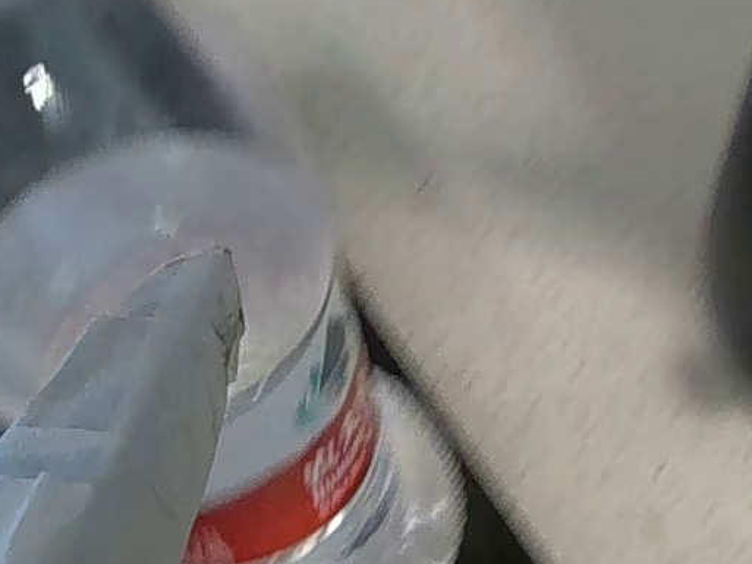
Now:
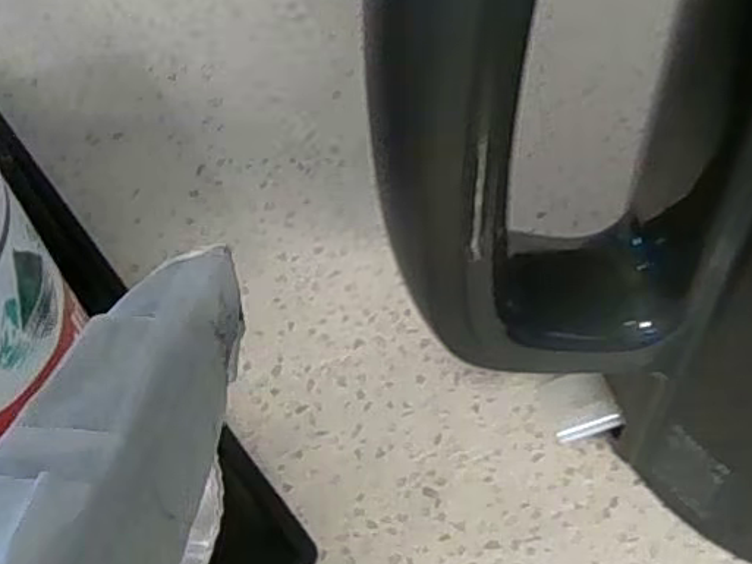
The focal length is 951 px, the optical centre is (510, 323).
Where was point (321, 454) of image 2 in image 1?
[543, 478]
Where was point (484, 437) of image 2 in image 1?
[704, 473]
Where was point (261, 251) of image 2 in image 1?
[483, 270]
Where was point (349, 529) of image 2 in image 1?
[571, 555]
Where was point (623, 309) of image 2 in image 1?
out of view
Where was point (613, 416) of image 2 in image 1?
out of view
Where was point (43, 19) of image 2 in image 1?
[273, 29]
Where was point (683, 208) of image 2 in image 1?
out of view
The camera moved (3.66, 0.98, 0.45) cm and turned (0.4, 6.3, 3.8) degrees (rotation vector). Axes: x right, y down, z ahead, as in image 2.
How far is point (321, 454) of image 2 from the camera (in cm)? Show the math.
Same point in image 1: (543, 478)
Lens distortion: small
Without the rotation = (543, 478) rotated by (-0.4, -6.3, -3.8) degrees = (449, 486)
Parallax in x = 449 − 321 = 128 px
Pixels from centre = 449 − 510 = -61 px
Depth = (focal length × move right − pixels from centre × move ahead) / parallax = (951 × 3.66 − (-61) × 0.45) / 128 = (3480.66 − (-27.45)) / 128 = 3508.11 / 128 = 27.4 cm
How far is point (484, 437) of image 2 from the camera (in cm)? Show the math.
Same point in image 1: (704, 473)
Lens distortion: small
Without the rotation = (704, 473) rotated by (-0.4, -6.3, -3.8) degrees = (607, 468)
Parallax in x = 607 − 484 = 123 px
Pixels from centre = 607 − 510 = 97 px
Depth = (focal length × move right − pixels from centre × move ahead) / parallax = (951 × 3.66 − 97 × 0.45) / 123 = (3480.66 − 43.65) / 123 = 3437.01 / 123 = 27.9 cm
